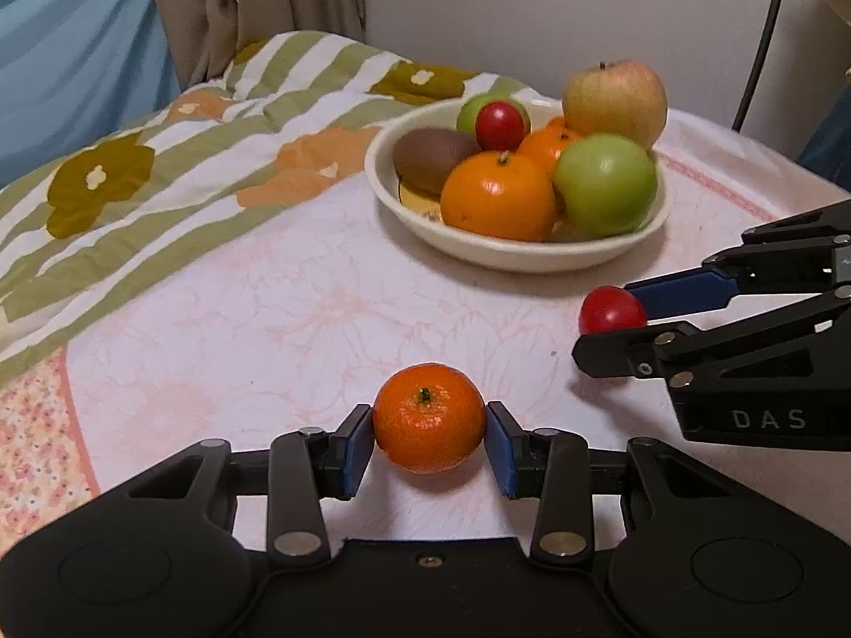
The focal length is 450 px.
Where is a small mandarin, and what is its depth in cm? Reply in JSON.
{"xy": [428, 417], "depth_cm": 13.4}
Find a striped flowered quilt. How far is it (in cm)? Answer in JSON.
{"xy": [107, 184], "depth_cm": 62.6}
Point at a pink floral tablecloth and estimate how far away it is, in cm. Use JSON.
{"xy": [246, 316], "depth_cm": 22.6}
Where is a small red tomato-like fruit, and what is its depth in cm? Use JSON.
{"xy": [611, 310], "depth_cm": 16.8}
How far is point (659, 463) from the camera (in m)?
0.087
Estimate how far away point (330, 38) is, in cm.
93.3
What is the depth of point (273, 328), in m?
0.220
